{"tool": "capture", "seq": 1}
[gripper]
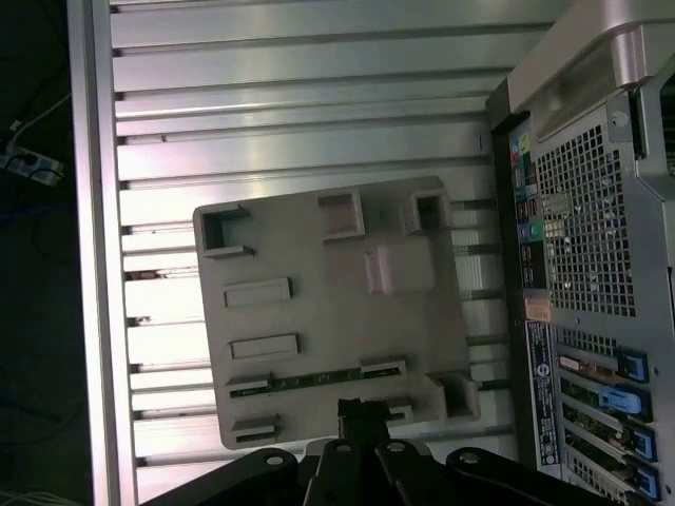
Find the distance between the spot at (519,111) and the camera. Approx. 31 centimetres
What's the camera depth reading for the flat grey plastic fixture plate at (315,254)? Approx. 35 centimetres
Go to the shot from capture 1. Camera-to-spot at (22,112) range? Approx. 117 centimetres
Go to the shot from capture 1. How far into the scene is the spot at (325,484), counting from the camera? Approx. 10 centimetres
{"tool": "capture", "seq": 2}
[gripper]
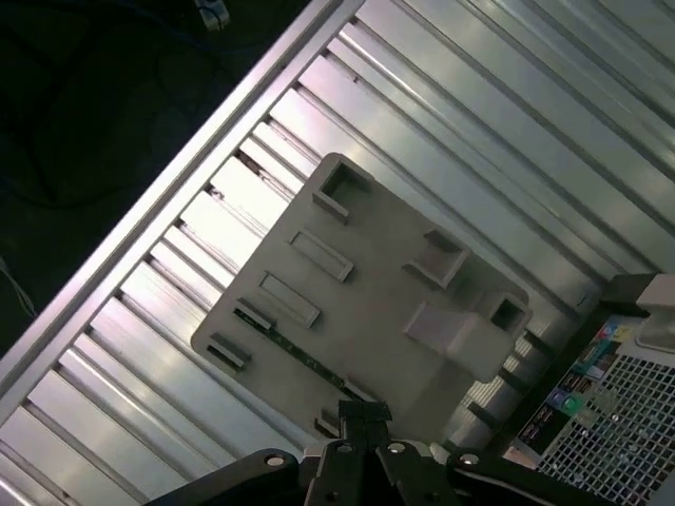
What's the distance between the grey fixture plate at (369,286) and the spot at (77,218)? Approx. 110 centimetres
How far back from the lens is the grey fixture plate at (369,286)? Approx. 35 centimetres
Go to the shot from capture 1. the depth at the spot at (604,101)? Approx. 23 centimetres
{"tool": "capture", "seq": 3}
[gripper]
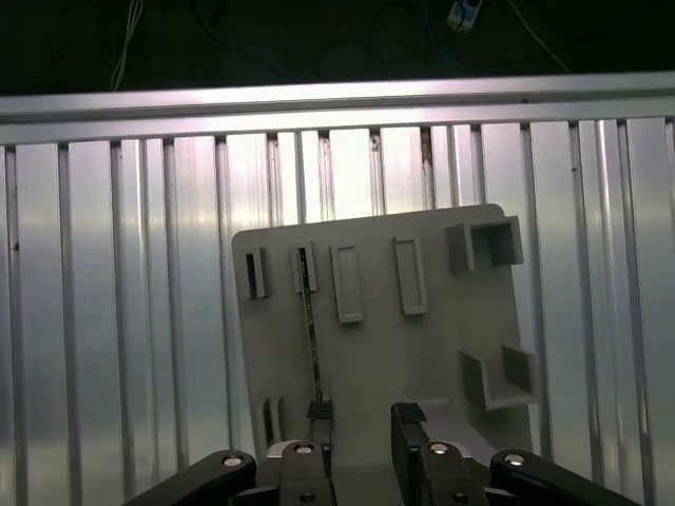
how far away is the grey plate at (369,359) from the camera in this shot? Approx. 31 centimetres
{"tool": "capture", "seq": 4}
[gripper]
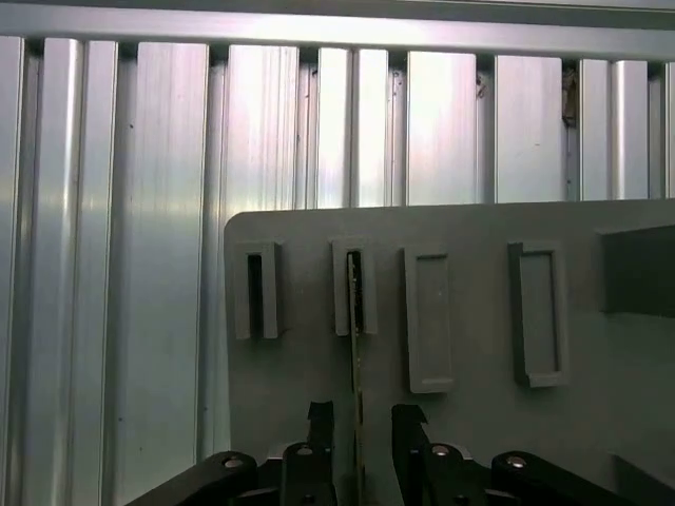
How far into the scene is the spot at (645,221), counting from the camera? Approx. 18 centimetres
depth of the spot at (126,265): Approx. 18 centimetres
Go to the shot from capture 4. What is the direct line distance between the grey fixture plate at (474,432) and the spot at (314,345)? Approx. 8 centimetres
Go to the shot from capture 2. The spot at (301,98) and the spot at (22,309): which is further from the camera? The spot at (22,309)
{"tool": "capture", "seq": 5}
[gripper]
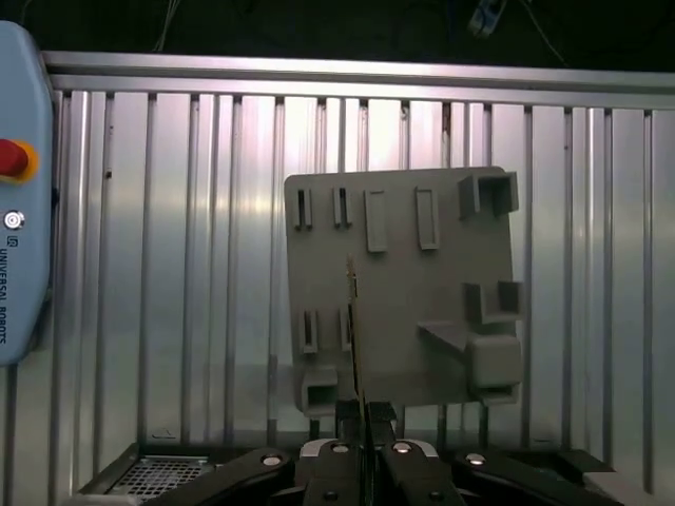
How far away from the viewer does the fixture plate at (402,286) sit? Approx. 38 centimetres
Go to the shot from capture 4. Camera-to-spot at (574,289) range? Approx. 18 centimetres
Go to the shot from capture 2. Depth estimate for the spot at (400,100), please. Approx. 37 centimetres
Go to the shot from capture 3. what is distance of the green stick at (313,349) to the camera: Approx. 31 centimetres
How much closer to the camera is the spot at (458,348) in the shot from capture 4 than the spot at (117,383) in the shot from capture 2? 18 centimetres
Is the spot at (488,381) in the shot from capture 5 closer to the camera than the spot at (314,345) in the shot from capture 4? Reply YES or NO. NO
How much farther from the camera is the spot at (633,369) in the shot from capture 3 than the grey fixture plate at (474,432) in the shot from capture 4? 15 centimetres
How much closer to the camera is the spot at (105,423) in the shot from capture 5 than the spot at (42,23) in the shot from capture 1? 81 centimetres
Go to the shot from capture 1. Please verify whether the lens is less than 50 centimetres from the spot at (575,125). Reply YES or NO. YES
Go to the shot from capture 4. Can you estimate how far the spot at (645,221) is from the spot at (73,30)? Approx. 26 centimetres
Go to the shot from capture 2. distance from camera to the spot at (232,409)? Approx. 36 centimetres
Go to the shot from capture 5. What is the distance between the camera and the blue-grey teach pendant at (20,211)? Approx. 35 centimetres
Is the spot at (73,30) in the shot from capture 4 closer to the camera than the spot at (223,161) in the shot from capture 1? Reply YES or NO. YES
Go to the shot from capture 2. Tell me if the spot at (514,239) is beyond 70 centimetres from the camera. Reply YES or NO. NO
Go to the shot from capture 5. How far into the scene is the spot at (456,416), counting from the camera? Approx. 39 centimetres
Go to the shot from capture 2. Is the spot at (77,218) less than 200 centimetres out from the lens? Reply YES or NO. YES
